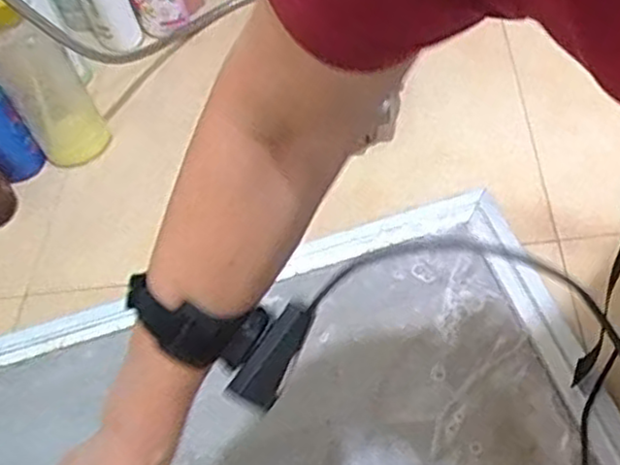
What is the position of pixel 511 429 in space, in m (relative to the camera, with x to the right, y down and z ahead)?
(0.177, 0.173, 0.616)

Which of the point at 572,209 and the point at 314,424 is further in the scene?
the point at 572,209

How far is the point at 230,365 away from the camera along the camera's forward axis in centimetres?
45.1

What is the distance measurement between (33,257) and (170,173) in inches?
7.84

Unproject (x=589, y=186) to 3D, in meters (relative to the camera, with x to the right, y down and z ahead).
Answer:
(0.315, -0.051, 0.788)

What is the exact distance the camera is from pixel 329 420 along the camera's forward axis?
25.86 inches

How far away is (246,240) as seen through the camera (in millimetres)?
409

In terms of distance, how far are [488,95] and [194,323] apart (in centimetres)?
57.2

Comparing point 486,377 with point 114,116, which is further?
point 114,116

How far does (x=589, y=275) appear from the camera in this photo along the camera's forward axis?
2.349 ft

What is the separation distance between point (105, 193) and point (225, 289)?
0.544m

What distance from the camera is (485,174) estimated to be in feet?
2.725

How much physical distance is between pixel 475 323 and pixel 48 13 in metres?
0.708

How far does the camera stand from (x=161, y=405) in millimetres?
432

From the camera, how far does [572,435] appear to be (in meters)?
0.599

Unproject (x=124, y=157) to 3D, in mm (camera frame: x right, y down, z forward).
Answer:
(-235, -95, 959)

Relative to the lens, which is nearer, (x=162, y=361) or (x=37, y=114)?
(x=162, y=361)

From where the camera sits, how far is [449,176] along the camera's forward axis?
835mm

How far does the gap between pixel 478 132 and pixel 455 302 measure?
0.247 m

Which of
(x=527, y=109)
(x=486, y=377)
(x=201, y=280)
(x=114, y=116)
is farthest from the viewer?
(x=114, y=116)

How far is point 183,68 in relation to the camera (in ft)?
3.468

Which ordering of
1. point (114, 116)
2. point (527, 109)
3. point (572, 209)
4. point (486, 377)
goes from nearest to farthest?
1. point (486, 377)
2. point (572, 209)
3. point (527, 109)
4. point (114, 116)

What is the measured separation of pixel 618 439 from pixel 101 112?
77.2cm
